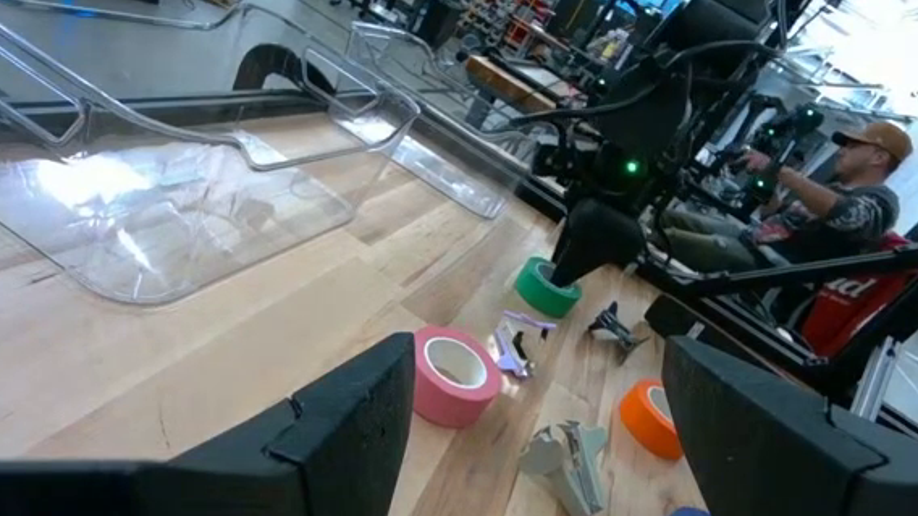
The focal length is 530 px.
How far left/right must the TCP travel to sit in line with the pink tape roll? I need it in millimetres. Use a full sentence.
Lining my fingers up with the pink tape roll takes a sideways move of 35mm to the left.

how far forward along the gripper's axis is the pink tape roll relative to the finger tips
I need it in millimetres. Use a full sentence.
Counting only the direction the gripper points, the pink tape roll is ahead of the jaw tips by 193mm.

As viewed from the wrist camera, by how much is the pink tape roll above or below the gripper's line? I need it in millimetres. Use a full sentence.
The up/down offset of the pink tape roll from the tool axis, in the tool frame, is 113mm down.

